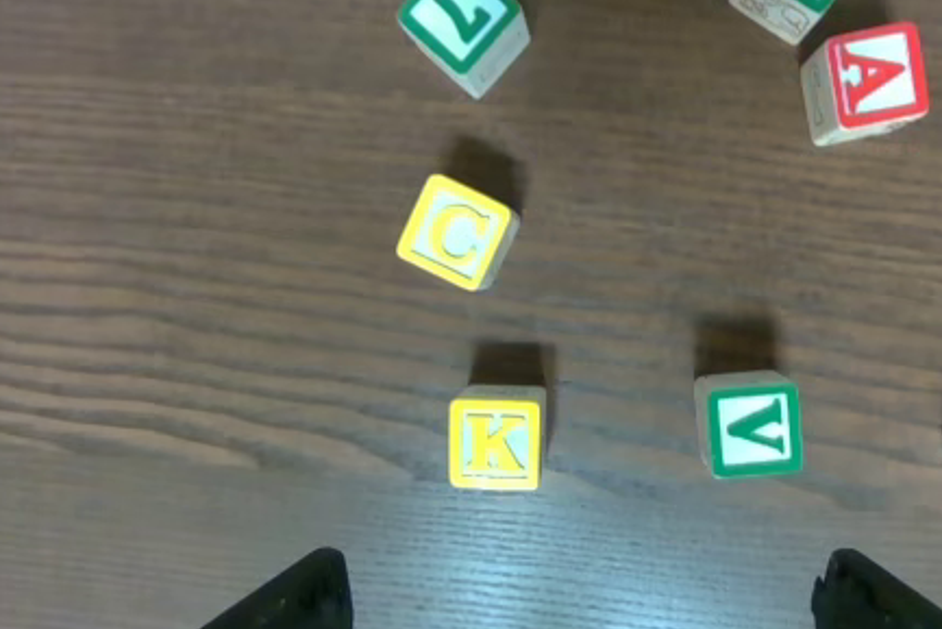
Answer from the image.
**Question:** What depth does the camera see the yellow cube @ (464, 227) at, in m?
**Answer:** The camera is 0.230 metres from the yellow cube @ (464, 227).

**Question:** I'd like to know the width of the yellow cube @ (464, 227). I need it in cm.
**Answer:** roughly 3.2 centimetres

